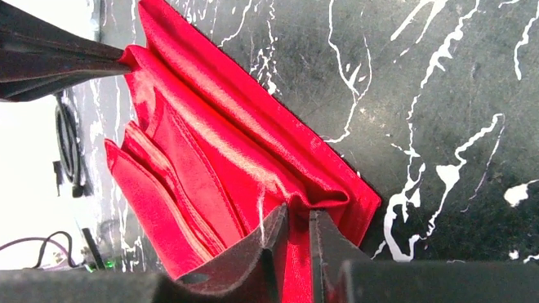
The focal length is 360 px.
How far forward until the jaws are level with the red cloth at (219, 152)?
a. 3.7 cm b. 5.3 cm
b
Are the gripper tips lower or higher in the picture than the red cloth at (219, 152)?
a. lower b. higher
a
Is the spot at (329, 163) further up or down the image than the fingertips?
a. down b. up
b
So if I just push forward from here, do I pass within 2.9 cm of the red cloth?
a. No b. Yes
a
